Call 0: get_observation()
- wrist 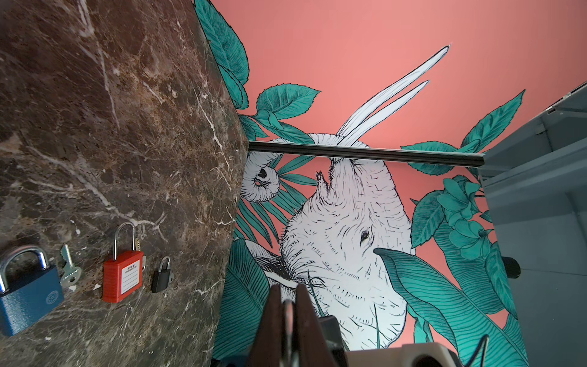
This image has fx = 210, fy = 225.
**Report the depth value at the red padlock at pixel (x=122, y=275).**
249 millimeters

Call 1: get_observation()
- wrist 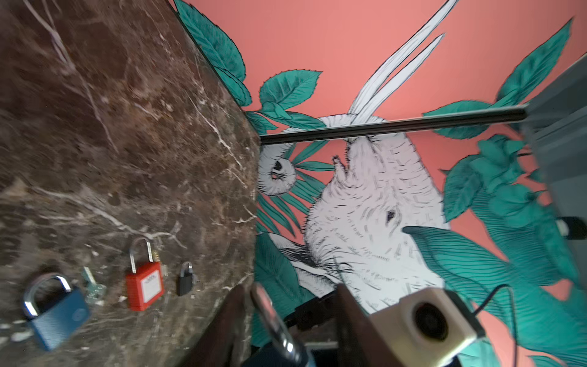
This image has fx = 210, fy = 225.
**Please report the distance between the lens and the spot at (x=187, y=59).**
415 millimeters

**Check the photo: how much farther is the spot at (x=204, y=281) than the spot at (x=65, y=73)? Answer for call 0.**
323 millimeters

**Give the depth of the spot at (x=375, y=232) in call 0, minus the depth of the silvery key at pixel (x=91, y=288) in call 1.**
536 millimeters

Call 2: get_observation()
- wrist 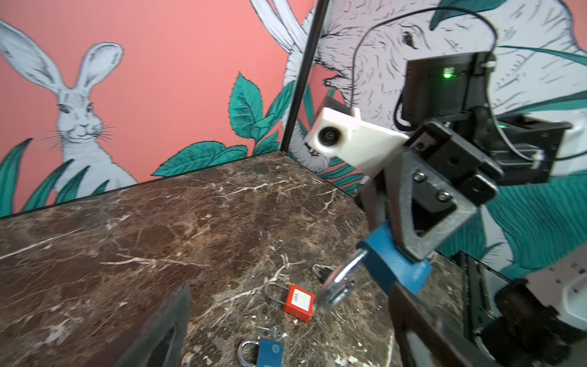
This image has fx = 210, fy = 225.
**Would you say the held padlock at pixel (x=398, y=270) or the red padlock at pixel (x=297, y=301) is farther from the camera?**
The red padlock

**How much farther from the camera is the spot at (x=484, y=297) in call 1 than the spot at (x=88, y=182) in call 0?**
386 millimeters

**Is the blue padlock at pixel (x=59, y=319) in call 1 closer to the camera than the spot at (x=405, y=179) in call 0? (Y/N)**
Y

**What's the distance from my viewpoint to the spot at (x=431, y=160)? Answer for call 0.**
847 millimeters

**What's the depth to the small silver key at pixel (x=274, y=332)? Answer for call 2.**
320 millimeters

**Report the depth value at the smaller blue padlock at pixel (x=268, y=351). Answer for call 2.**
287 millimeters

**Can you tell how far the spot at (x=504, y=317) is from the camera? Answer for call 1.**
586 millimeters

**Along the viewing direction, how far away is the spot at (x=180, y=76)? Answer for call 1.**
395 millimeters

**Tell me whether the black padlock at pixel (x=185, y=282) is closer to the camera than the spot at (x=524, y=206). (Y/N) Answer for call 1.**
Y

